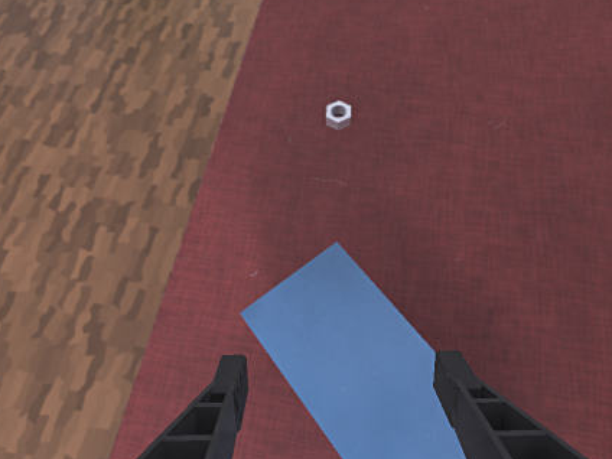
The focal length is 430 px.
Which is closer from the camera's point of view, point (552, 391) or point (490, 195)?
point (552, 391)

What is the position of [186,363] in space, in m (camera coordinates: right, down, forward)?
(-0.077, 0.087, 0.277)

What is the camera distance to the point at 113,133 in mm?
1291

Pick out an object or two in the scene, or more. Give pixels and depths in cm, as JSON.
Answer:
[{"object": "block", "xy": [361, 376], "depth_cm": 18.1}, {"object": "nut", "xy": [338, 110], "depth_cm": 35.5}]

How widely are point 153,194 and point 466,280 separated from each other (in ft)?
3.450

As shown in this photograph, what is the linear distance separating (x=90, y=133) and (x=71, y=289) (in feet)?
1.632

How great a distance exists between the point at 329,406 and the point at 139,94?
1.387 m

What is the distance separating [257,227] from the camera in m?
0.317

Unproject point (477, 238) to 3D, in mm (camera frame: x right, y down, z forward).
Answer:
(120, 7, 302)

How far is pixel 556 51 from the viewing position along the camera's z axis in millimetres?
373

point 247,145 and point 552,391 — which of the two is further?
point 247,145

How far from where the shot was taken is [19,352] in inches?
39.95

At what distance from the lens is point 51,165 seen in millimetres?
1254

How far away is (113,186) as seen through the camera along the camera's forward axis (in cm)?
120.6

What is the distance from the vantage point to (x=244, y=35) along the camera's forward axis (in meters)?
1.440

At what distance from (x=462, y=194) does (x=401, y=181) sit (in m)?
0.045

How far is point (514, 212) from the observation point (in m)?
0.309
